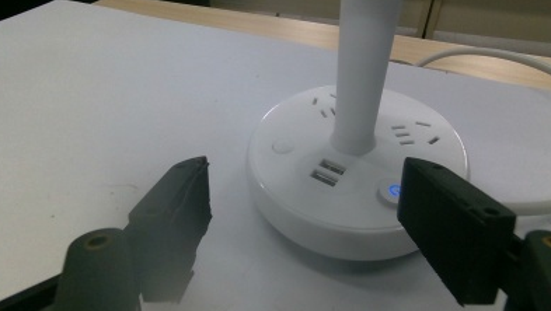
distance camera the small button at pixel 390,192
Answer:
13.6 centimetres
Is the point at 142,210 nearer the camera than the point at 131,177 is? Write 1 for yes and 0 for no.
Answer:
1
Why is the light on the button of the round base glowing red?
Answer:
It is glowing blue, not red.
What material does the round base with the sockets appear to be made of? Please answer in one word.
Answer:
Plastic
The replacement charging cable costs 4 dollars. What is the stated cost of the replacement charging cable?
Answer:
The replacement charging cable costs 4 dollars.
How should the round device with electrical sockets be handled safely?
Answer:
Keep it dry and avoid inserting metal objects or gripper tips into its sockets.
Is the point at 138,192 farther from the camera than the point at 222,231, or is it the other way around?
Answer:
The point at 138,192
